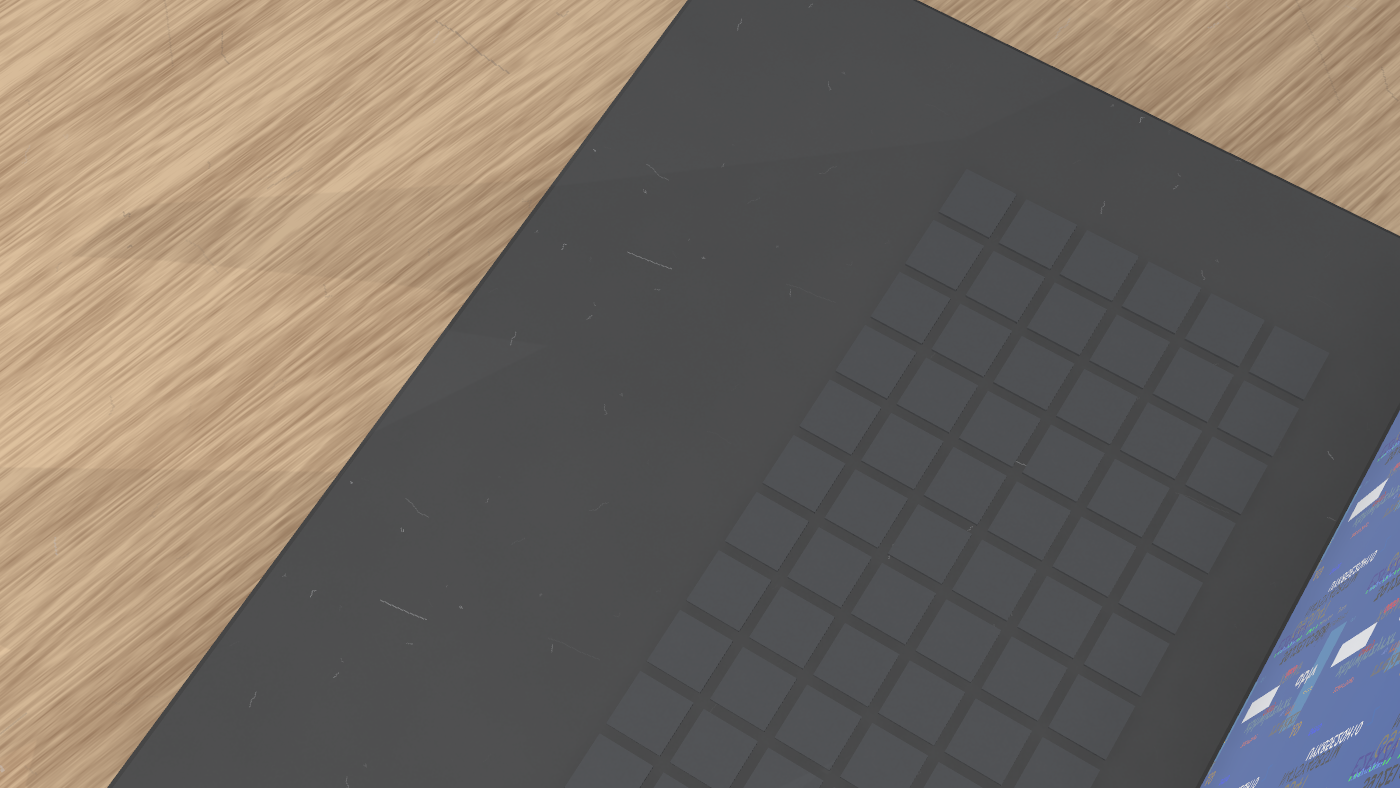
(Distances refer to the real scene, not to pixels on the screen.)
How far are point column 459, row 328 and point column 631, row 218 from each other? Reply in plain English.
Somewhere around 5.8 cm.

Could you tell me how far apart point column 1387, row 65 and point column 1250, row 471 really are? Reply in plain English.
About 14.5 cm.

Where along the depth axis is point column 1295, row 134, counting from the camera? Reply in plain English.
Its depth is about 59.3 cm.

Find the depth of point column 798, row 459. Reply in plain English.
That's 54.2 cm.

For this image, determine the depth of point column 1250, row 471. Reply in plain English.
I'd say 53.7 cm.

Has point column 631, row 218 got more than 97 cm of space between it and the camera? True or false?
False

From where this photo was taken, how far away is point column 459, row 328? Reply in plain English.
About 56.2 cm from the camera.

